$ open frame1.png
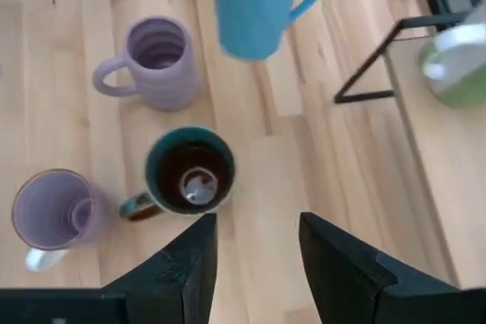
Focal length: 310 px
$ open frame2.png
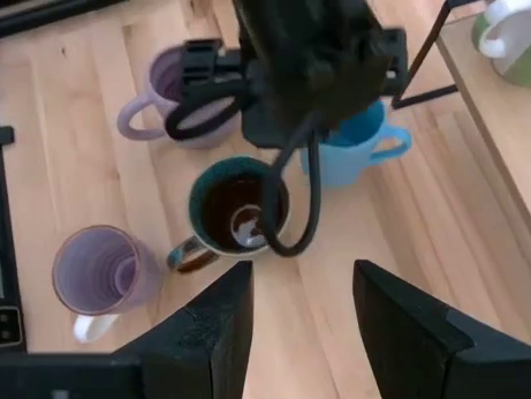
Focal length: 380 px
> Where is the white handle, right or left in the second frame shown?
left
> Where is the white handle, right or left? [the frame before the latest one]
right
